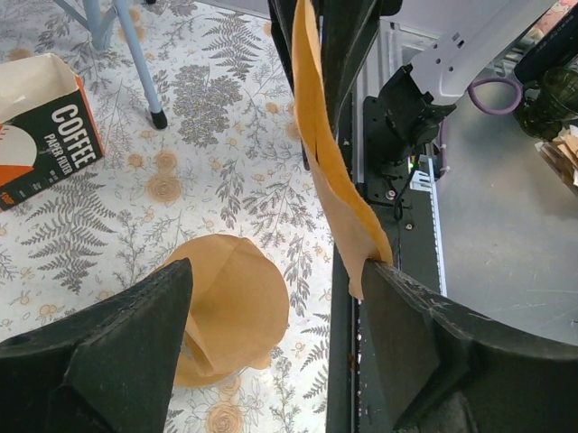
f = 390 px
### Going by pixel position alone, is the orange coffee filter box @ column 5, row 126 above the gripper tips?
yes

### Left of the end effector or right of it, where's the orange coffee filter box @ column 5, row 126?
left

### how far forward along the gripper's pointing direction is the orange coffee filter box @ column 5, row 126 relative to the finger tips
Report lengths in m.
0.224

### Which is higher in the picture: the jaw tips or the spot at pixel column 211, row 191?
the spot at pixel column 211, row 191

